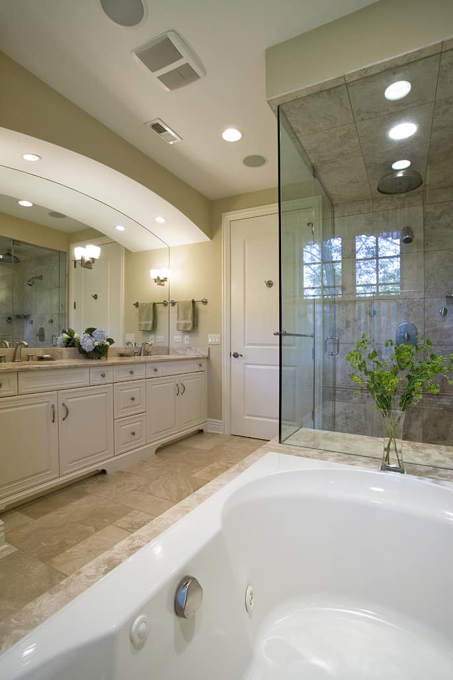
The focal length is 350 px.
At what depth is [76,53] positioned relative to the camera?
76.2 inches

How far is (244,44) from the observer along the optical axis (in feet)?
6.22

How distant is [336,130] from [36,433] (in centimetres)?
254

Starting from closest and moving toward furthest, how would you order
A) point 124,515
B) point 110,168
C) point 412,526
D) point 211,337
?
point 412,526
point 124,515
point 110,168
point 211,337

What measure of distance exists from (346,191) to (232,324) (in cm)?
185

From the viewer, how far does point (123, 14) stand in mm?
1714

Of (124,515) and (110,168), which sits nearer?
(124,515)

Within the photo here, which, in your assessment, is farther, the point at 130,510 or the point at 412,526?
the point at 130,510

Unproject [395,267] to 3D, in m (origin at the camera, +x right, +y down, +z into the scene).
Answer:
(1.11, -0.47, 2.29)

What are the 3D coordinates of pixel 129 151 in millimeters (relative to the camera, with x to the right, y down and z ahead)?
(-787, -1521, 2832)

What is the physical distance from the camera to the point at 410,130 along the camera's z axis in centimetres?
190

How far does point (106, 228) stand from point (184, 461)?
2302mm

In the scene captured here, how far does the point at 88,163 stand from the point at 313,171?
5.32ft

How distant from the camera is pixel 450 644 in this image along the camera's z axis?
3.48 ft

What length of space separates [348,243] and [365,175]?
16.8 inches

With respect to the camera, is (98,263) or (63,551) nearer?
(63,551)

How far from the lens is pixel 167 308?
13.6ft

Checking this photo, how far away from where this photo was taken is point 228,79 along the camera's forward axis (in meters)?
2.14

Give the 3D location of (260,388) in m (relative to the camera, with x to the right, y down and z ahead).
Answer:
(0.36, 0.50, 3.65)

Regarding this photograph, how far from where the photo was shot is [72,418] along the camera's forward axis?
2391mm

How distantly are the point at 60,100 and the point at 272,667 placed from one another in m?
3.04

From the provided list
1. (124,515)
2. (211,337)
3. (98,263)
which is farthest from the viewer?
(211,337)

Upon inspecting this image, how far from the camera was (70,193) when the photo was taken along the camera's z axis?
2967 mm
